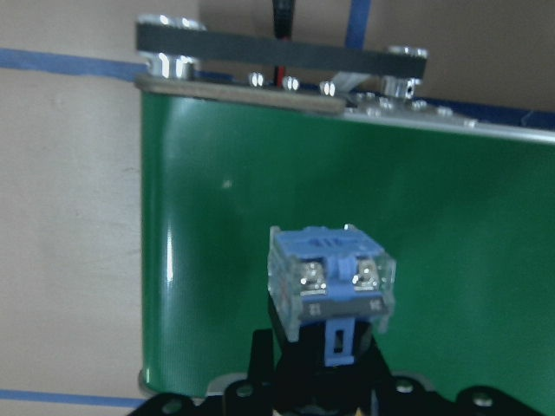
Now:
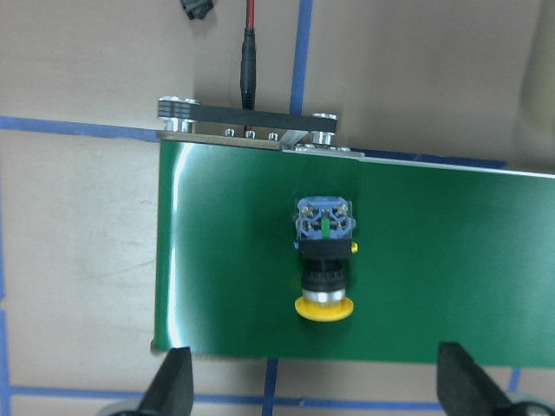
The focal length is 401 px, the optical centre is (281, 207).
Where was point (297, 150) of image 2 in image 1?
[366, 114]
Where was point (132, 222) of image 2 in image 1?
[113, 197]
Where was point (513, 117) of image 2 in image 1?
out of view
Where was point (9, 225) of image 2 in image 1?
out of view
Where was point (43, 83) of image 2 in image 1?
out of view
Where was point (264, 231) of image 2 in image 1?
hidden
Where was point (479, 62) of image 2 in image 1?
out of view
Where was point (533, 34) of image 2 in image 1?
out of view
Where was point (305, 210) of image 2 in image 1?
moved
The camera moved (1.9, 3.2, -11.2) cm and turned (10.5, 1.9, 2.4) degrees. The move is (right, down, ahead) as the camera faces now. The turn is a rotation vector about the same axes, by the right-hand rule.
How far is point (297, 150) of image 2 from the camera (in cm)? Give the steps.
Match in image 1: (366, 114)
Lens distortion: small
Corrected for the turn = (366, 114) rotated by (-10.5, -1.9, -2.4) degrees = (348, 186)
Parallax in x = 348 − 297 = 51 px
Pixels from centre = 348 − 281 = 67 px
Depth = (focal length × move right − pixels from centre × move ahead) ÷ parallax = (401 × 1.9 − 67 × (-11.2)) ÷ 51 = (761.9 − (-750.4)) ÷ 51 = 1512.3 ÷ 51 = 29.7 cm
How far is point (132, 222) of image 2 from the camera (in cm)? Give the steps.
Match in image 1: (113, 197)
Lens distortion: small
Corrected for the turn = (113, 197) rotated by (-10.5, -1.9, -2.4) degrees = (96, 279)
Parallax in y = 279 − 222 = 57 px
Pixels from centre = 279 − 207 = 72 px
Depth = (focal length × move down − pixels from centre × move ahead) ÷ parallax = (401 × 3.2 − 72 × (-11.2)) ÷ 57 = (1283.2 − (-806.4)) ÷ 57 = 2089.6 ÷ 57 = 36.7 cm
